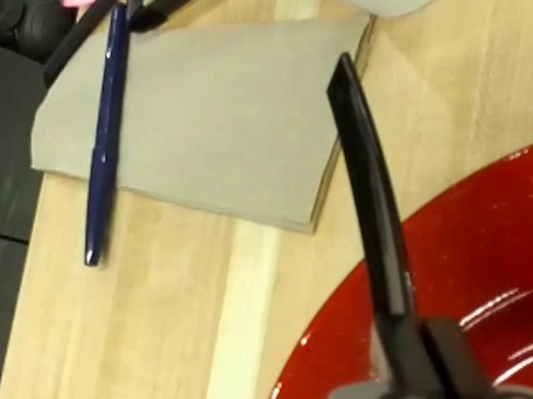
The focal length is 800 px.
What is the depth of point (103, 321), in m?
0.382
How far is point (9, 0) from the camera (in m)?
2.556
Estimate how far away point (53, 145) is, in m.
0.445
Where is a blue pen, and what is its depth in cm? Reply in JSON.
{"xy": [118, 34], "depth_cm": 41.4}
